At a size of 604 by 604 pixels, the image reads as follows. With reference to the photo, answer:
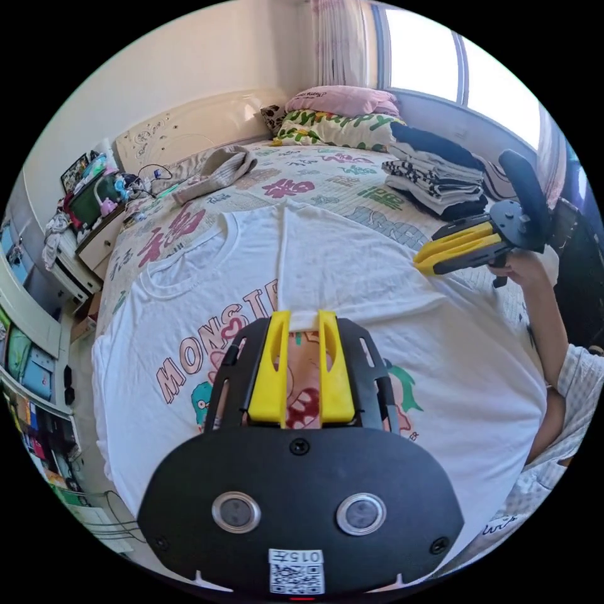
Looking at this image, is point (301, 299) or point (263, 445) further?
point (301, 299)

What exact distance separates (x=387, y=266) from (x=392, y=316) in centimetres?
7.6

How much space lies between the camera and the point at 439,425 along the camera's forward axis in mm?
115

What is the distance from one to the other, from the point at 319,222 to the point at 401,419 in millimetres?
298

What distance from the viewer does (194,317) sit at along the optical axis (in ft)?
0.629

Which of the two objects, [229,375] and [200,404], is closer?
[229,375]

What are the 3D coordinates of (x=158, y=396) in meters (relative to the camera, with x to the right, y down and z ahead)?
(-0.170, 0.103, 0.145)

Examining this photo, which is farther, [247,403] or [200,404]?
[200,404]

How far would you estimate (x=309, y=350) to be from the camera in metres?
0.166

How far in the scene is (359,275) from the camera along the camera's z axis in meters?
0.210

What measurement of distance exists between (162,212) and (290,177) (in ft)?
1.495

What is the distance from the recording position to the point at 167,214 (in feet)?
1.366

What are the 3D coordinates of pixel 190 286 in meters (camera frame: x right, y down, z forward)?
(-0.161, -0.029, 0.218)

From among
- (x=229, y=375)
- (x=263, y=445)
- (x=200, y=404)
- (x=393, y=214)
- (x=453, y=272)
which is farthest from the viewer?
(x=393, y=214)

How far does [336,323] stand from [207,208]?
445 mm

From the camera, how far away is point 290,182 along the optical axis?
1.334ft

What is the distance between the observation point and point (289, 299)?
0.194 m

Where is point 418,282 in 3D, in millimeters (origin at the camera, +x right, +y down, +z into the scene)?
(148, -33, 201)

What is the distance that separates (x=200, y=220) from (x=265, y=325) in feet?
1.202

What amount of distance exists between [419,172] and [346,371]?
0.433 meters

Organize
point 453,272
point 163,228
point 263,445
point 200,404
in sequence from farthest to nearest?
point 163,228, point 453,272, point 200,404, point 263,445

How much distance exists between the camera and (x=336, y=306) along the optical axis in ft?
0.613

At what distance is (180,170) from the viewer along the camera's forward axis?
720 millimetres
